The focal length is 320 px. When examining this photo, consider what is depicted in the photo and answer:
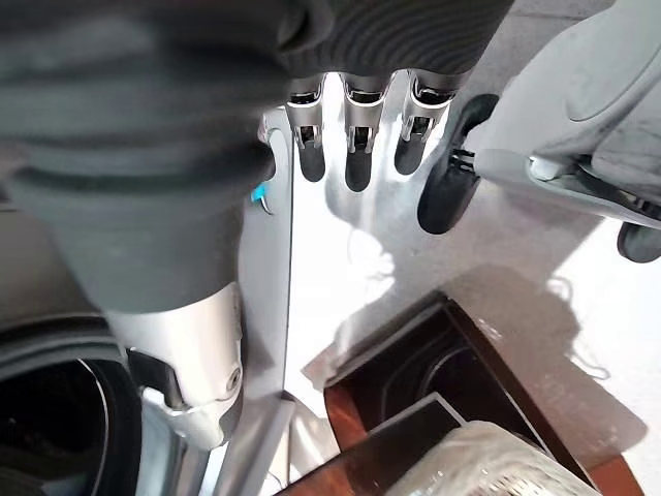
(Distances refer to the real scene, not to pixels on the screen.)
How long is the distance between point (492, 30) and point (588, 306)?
630 millimetres

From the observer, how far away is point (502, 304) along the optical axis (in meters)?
0.575

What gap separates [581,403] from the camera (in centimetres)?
61.0

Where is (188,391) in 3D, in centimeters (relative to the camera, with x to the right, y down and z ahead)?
(-3.3, 3.4, 8.6)

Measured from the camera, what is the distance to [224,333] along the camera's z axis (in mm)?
85

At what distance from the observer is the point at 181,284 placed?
2.78 inches

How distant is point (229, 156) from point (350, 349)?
0.682 m

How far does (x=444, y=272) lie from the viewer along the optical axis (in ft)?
1.905

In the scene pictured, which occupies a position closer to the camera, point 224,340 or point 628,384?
point 224,340

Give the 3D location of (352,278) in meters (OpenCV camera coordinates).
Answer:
(0.074, 0.029, 0.635)

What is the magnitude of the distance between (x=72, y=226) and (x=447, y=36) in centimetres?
8.8

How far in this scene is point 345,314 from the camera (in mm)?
671

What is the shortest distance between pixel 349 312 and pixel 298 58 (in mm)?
620

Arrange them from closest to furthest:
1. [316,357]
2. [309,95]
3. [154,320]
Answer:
[154,320] < [309,95] < [316,357]

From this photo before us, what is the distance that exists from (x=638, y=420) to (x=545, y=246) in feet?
1.295

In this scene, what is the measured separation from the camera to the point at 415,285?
605 millimetres

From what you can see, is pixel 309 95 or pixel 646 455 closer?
pixel 309 95

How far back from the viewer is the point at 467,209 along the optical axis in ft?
1.766

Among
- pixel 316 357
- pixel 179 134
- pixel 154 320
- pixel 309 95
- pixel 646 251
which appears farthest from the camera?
pixel 316 357

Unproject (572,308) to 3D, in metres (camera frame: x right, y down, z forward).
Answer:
(0.432, 0.075, 0.548)

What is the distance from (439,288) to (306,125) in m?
0.505

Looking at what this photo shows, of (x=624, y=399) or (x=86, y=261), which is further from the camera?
(x=624, y=399)

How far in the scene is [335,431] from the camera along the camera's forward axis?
2.051ft
